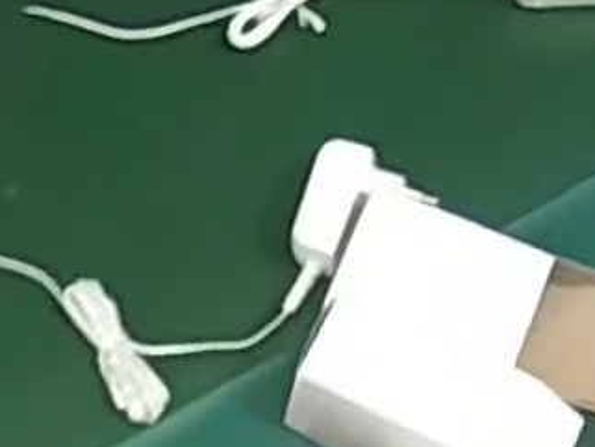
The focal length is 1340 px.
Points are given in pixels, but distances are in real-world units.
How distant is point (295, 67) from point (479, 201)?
0.130 metres

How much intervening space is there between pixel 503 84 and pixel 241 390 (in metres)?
0.234

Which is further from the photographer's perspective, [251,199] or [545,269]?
[251,199]

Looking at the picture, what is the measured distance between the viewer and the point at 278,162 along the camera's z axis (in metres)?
0.710

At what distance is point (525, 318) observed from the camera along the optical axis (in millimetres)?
593

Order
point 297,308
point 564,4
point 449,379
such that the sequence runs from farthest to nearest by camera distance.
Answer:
point 564,4
point 297,308
point 449,379

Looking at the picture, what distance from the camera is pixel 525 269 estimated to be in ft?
1.983

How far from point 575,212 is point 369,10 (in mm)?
154

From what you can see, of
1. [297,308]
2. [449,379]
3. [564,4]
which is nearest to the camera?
[449,379]

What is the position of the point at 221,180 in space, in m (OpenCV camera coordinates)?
(-0.040, -0.023, 0.706)

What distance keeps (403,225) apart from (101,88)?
0.185 meters

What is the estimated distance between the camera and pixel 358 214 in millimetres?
628

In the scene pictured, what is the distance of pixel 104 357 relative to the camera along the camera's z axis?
2.083ft

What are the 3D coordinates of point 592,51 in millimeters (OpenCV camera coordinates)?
(163, -95, 737)

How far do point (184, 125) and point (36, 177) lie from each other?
82 millimetres

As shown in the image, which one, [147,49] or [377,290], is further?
[147,49]

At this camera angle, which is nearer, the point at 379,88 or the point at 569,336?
the point at 569,336

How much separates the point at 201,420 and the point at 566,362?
0.172 meters

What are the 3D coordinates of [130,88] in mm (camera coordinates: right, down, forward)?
(-88, -71, 702)

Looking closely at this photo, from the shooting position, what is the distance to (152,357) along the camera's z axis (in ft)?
2.085

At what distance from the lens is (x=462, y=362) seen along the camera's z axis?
0.582 m

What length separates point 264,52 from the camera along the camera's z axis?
70.9 cm

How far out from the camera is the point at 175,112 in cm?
70.4
